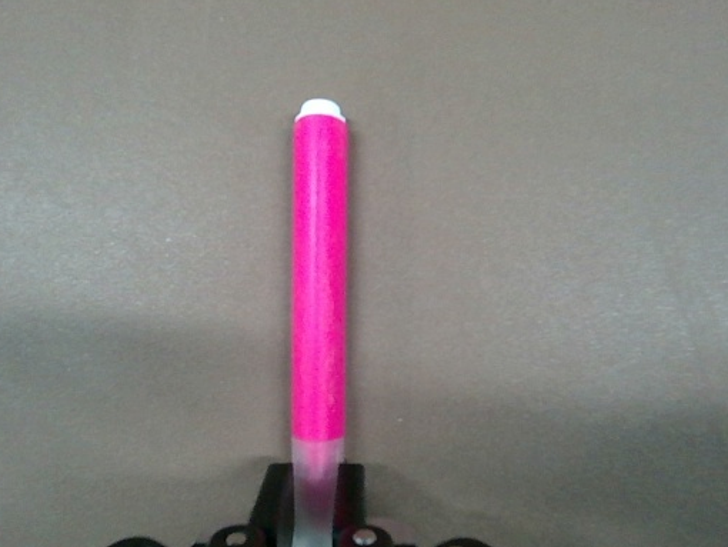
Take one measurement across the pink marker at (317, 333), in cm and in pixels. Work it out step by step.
Real span ≈ 1.4 cm
Edge pixels: (293, 333), (344, 334)
Span in the image = √((344 - 293)² + (334 - 333)²) = 51 px
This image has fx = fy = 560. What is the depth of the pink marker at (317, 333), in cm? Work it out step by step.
Depth = focal length · real span / span in the image = 560 · 1.4 / 51 = 15.4 cm
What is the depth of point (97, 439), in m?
0.17
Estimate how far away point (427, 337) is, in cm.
16.3
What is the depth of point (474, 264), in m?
0.16
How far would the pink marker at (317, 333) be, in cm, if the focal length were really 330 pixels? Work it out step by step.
Depth = focal length · real span / span in the image = 330 · 1.4 / 51 = 9.1 cm
